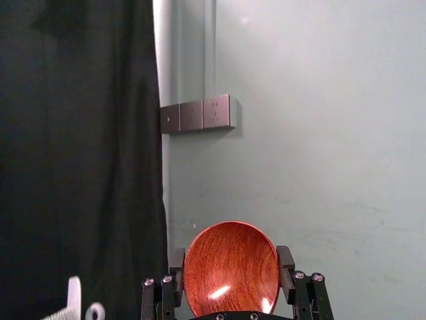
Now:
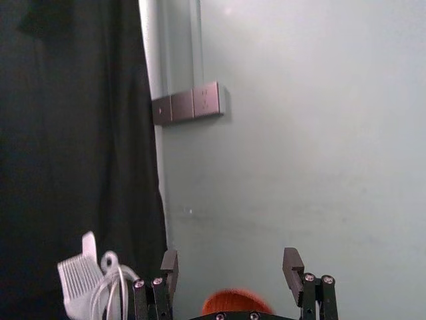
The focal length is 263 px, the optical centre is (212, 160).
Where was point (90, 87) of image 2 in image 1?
[98, 91]
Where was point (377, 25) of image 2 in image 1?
[406, 45]
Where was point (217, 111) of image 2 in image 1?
[228, 123]
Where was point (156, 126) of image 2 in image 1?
[164, 134]
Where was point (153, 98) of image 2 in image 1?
[162, 105]
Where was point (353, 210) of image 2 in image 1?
[367, 242]
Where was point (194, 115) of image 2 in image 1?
[203, 127]
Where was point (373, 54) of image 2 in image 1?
[400, 76]
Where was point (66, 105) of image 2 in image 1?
[73, 108]
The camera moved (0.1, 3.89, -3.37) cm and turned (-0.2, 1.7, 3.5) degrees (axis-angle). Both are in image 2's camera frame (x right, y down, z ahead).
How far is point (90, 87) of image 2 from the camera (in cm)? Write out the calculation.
Same point in image 1: (98, 91)
Lens distortion: small
With the camera's turn undone = (98, 91) rotated by (0.2, -1.7, -3.5) degrees = (84, 96)
Parallax in y = 96 - 87 = 9 px, too small to triangulate
Estimated depth ~ 80.9 cm
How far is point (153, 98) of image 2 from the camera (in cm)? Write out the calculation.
Same point in image 1: (162, 105)
Lens distortion: small
With the camera's turn undone = (162, 105) rotated by (0.2, -1.7, -3.5) degrees = (151, 107)
Parallax in y = 107 - 98 = 9 px, too small to triangulate
Estimated depth ~ 90.8 cm
